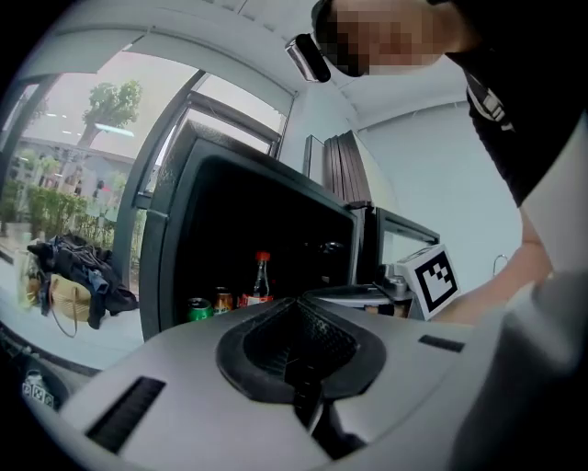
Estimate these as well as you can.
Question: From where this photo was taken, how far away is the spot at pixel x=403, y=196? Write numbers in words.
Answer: One hundred seventeen centimetres.

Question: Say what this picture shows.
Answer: A wide-angle view over a gripper shows a dark open-fronted unit holding a bottle and cans, with a person leaning in on the right, a black-and-white marker cube near their arm, and large windows on the left.

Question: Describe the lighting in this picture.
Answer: Daylight from the large windows makes the room bright, while the inside of the dark box-like unit stays in deep shadow.

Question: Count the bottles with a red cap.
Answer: Just one

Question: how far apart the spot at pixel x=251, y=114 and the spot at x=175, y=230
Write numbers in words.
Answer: One hundred thirty-five centimetres.

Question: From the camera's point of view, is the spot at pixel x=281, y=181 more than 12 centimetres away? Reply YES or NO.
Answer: YES.

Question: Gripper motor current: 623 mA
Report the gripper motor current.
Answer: The gripper motor current is 623 mA.

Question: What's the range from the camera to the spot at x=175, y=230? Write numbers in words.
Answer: Ten centimetres.

